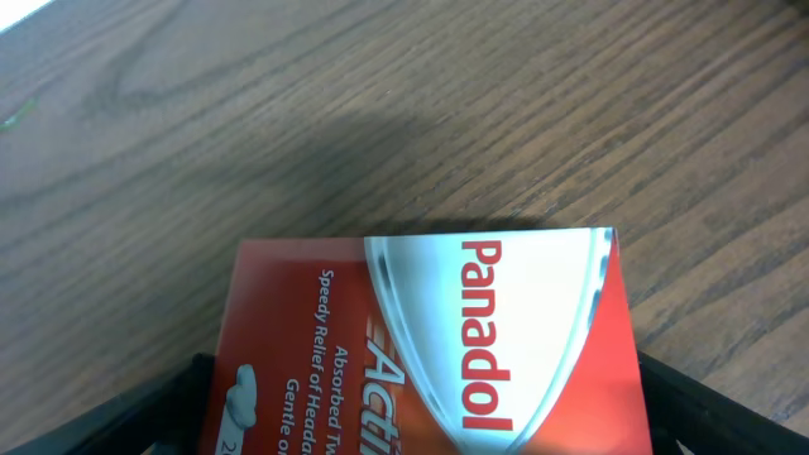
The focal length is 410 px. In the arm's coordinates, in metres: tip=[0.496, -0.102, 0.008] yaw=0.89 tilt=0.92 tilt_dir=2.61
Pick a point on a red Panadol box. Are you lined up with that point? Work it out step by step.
Red Panadol box: at (420, 345)
Going straight down, the gripper lands at: (403, 374)
Offset right in the picture ≈ 0.007 m
Offset up in the picture ≈ 0.003 m
Picture right, in the arm's axes = (cos(yaw), sin(yaw)) = (cos(0.89), sin(0.89)) = (0.629, 0.777)
Picture up, in the arm's axes = (-sin(yaw), cos(yaw)) = (-0.777, 0.629)
Move = offset right × picture right + offset up × picture up = 0.007 × (0.629, 0.777) + 0.003 × (-0.777, 0.629) = (0.002, 0.007) m
Target = tip + move = (0.496, -0.102) + (0.002, 0.007) = (0.498, -0.095) m
Length of the move = √(0.002² + 0.007²) = 0.007 m
Lined up (within 0.02 m)? 0.007 < 0.02, so yes
